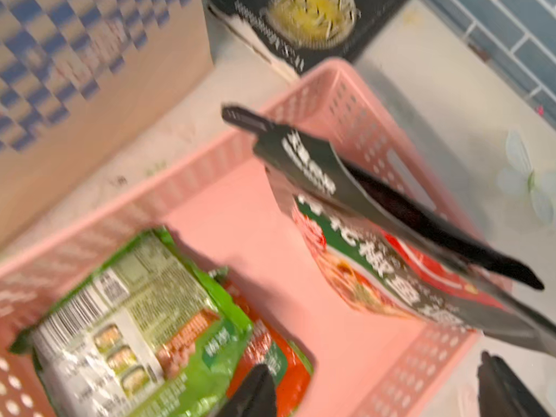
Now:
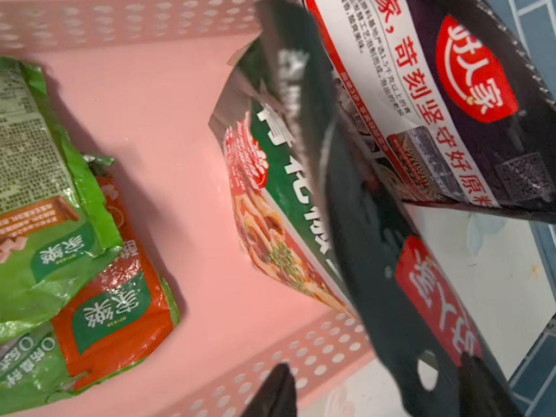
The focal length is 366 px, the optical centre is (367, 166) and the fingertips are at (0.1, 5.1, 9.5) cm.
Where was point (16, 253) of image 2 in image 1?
[191, 355]
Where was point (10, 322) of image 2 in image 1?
[203, 400]
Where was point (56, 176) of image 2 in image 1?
[197, 294]
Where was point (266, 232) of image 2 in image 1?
[343, 278]
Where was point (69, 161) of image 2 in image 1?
[201, 280]
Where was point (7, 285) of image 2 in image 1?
[193, 377]
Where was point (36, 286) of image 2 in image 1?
[210, 372]
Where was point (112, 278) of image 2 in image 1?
[255, 352]
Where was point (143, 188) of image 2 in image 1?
[253, 280]
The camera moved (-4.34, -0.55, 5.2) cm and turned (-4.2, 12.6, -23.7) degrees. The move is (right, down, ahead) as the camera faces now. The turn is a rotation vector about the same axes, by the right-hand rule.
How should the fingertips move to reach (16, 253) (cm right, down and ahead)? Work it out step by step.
Same point in image 1: (191, 355)
Lens distortion: small, but non-square pixels can throw off triangulation
Depth by eye ≈ 20.0 cm
Right of the camera ≈ -19.3 cm
Down from the camera ≈ 4.4 cm
From the fingertips = (right, down, depth) − fingertips = (-19.3, 4.4, 20.0) − (0.1, 5.1, 9.5) = (-19.4, -0.7, 10.5) cm
Would the fingertips close on that exact spot? no
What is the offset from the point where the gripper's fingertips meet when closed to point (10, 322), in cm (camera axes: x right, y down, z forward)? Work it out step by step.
Same point in image 1: (203, 400)
Lens distortion: small, but non-square pixels can throw off triangulation
Depth by eye ≈ 19.2 cm
Right of the camera ≈ -18.9 cm
Down from the camera ≈ 7.6 cm
From the fingertips = (right, down, depth) − fingertips = (-18.9, 7.6, 19.2) − (0.1, 5.1, 9.5) = (-19.0, 2.5, 9.7) cm
Would the fingertips close on that exact spot? no
